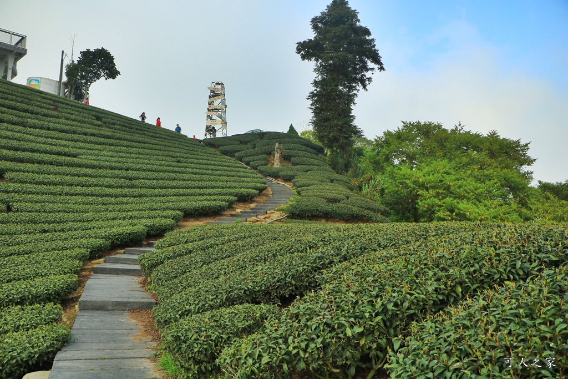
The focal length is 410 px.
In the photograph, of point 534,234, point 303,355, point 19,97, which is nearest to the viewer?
point 303,355

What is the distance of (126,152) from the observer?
2061 centimetres

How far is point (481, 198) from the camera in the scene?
14.1 metres

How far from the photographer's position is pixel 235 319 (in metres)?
4.45

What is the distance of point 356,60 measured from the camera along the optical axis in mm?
29047

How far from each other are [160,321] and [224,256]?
2.00m

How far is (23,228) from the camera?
10359mm

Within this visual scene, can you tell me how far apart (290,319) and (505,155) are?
17298 millimetres

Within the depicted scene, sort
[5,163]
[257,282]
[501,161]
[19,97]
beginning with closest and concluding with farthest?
[257,282], [5,163], [501,161], [19,97]

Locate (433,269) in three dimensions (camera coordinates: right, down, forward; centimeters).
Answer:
(142, 76, 386)

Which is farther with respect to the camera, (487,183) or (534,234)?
(487,183)

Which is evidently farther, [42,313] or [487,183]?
[487,183]

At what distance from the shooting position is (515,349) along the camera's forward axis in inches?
100

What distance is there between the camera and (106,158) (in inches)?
705

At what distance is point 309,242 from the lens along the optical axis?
6.14 meters

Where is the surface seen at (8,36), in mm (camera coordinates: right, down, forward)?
(-17736, -9804, 26125)

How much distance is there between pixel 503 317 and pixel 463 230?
8.76 feet

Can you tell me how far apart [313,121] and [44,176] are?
18027mm

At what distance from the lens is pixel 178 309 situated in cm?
524

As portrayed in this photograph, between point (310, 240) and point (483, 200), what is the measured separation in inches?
390

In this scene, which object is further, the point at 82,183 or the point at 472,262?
the point at 82,183

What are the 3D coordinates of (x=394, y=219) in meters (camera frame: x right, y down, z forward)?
(4.73, 1.28, 17.39)

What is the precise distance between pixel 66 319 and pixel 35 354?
5.89ft
